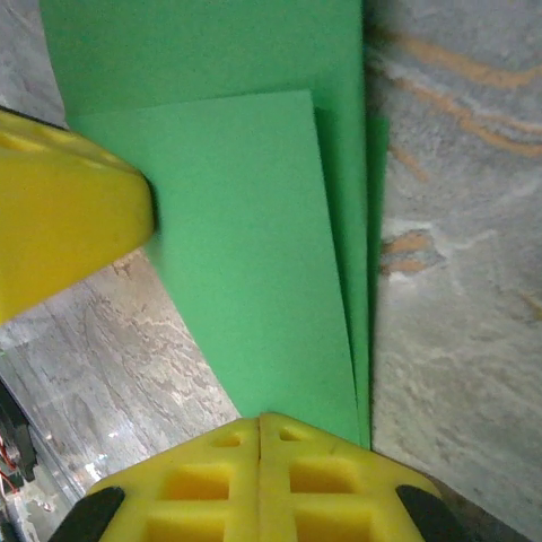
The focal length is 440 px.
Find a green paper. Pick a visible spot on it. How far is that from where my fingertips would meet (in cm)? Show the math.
Where the fingertips would meet: at (260, 438), depth ≈ 9.3 cm
Green paper: at (239, 248), depth ≈ 8.1 cm
Ahead = object depth - fingertip depth = 8.1 - 9.3 = -1.2 cm
Right of the fingertips ≈ -0.4 cm
Down from the fingertips ≈ -4.0 cm
Straight-line distance = √(ahead² + right² + down²) = √((-1.2)² + (-0.4)² + (-4.0)²) = 4.2 cm
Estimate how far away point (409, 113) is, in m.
0.05
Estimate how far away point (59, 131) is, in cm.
11.0
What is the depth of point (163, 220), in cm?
9.9
